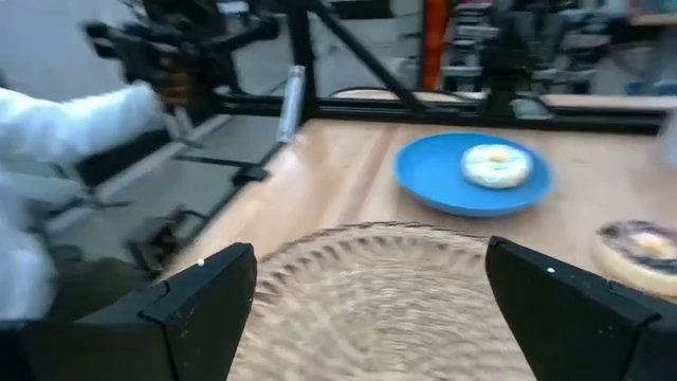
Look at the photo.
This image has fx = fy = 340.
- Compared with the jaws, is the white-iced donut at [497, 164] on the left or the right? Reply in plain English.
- Relative to the gripper, the white-iced donut at [497, 164] is on the right.
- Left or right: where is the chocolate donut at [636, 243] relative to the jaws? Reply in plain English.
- In this image, the chocolate donut at [636, 243] sits on the gripper's right.
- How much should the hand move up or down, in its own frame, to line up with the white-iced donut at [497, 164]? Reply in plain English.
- The TCP, moving up or down in gripper coordinates to center on the white-iced donut at [497, 164], needs to go 6.2 centimetres down.
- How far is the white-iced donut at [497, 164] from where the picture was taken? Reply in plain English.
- The camera depth at the white-iced donut at [497, 164] is 43.0 centimetres.
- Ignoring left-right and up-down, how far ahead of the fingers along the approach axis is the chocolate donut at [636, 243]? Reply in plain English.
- The approach depth from the fingertips to the chocolate donut at [636, 243] is about 18.1 centimetres.
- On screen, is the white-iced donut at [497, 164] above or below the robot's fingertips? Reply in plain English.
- The white-iced donut at [497, 164] appears above the robot's fingertips in the image.
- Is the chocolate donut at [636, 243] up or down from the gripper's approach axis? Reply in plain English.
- In gripper coordinates, pointing straight at the chocolate donut at [636, 243] requires the gripper to move down.
